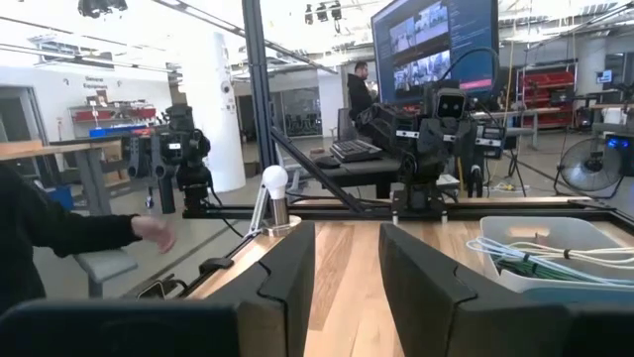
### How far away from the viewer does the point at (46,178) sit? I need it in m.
The depth is 2.83 meters.

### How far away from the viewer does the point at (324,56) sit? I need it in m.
The depth is 4.92 meters.

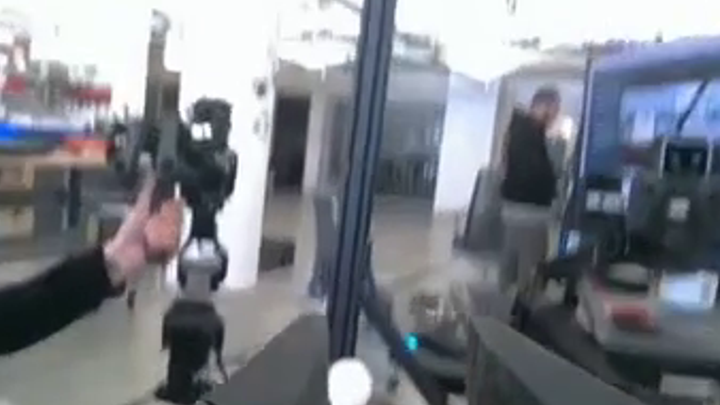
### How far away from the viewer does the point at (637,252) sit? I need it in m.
The depth is 0.77 meters.

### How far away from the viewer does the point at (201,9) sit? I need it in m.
The depth is 4.08 meters.

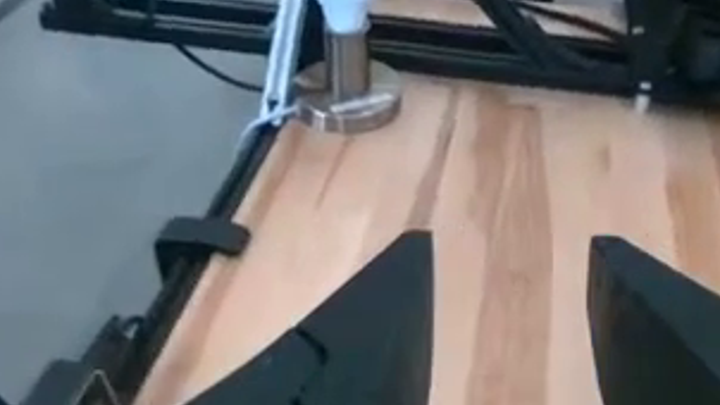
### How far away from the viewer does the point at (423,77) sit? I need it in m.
The depth is 0.74 meters.

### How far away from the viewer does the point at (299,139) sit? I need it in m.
The depth is 0.67 meters.

